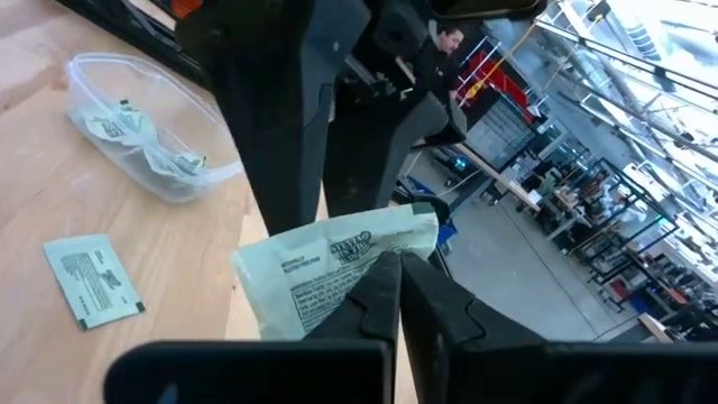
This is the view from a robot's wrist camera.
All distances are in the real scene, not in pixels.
Please determine how far apart point 457,225 and point 467,264 are. 2.2 ft.
Please determine how far apart point 182,299 and point 1,248 are. 0.3 ft.
Please determine how far apart point 187,37 and point 533,301 are. 13.1 ft.
Which has the larger depth value, point 533,301 or point 187,37? Point 533,301.
Please tell me whether point 182,299 or point 467,264 is farther from the camera. Point 467,264.
